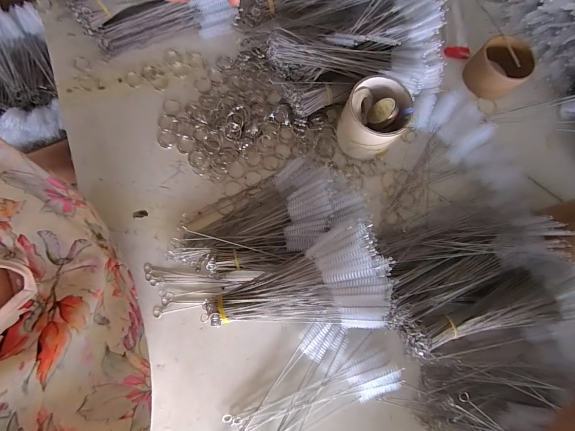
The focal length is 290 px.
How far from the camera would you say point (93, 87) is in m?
0.42

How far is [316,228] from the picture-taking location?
1.155 ft

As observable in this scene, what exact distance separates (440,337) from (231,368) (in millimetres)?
252

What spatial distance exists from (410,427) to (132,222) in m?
0.43

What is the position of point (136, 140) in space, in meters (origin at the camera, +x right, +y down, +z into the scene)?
(-0.210, -0.104, 0.407)

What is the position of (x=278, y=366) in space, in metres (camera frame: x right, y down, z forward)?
(-0.012, 0.187, 0.364)

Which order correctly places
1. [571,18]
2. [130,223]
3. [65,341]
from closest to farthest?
[65,341], [130,223], [571,18]

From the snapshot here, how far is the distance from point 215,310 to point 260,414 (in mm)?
136

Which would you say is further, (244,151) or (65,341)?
(244,151)

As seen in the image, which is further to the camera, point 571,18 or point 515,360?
point 571,18

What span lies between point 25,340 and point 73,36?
1.501 ft

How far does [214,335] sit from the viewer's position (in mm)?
365

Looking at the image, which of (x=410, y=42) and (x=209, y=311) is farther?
(x=410, y=42)

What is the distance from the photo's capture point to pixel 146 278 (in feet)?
1.21

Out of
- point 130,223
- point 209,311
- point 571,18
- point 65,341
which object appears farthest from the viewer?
point 571,18

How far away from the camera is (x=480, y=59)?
43.6 centimetres

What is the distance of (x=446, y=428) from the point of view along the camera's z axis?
0.35m

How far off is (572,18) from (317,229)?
0.50 meters

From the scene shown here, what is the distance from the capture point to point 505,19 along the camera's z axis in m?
0.48

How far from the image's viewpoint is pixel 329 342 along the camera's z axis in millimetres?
363

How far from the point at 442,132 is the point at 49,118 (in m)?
0.80

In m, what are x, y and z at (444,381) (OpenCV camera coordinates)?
(0.191, 0.202, 0.356)

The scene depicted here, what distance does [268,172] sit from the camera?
1.350 feet
